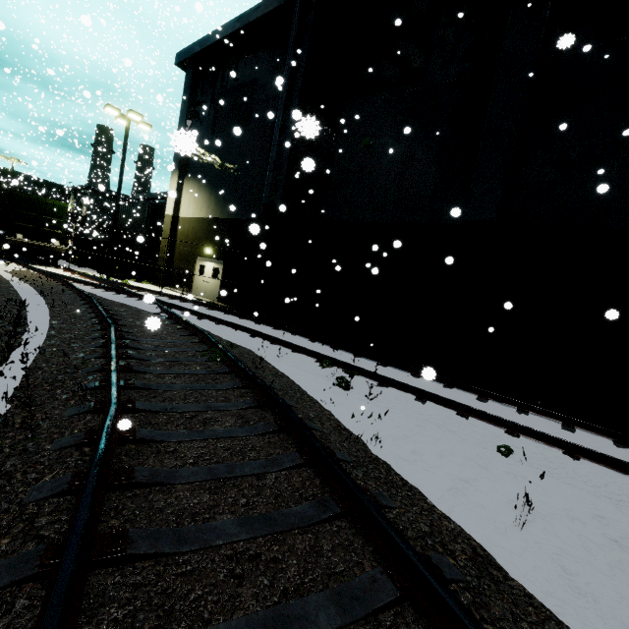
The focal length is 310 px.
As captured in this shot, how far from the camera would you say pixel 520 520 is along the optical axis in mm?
3307

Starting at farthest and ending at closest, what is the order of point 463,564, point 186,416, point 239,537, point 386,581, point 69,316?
point 69,316 > point 186,416 > point 463,564 > point 239,537 > point 386,581

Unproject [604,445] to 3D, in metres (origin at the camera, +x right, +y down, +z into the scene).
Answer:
(5.67, 2.56, 6.14)

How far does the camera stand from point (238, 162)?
59.7ft

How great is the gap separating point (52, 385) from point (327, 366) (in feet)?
17.4

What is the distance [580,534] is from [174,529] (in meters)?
4.12

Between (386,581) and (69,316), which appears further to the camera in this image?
(69,316)

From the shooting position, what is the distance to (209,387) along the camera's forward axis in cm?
520

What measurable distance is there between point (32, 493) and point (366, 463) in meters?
3.19

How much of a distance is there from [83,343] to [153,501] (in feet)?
16.7

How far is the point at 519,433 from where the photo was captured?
5715 millimetres

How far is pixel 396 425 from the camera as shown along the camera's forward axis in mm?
5441

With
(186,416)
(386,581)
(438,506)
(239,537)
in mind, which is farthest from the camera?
(186,416)

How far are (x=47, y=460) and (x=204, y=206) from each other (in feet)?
64.5

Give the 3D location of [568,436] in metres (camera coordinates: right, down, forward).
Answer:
(5.06, 2.44, 6.26)

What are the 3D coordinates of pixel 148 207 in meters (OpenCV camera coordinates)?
(-14.80, -9.53, 28.11)

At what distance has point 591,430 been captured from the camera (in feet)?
21.9

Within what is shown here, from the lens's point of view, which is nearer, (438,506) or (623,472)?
(438,506)

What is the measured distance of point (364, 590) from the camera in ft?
6.94

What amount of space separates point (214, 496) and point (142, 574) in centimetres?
82

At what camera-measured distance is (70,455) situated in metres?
2.92

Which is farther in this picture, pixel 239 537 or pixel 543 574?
pixel 543 574

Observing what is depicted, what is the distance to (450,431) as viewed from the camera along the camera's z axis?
219 inches
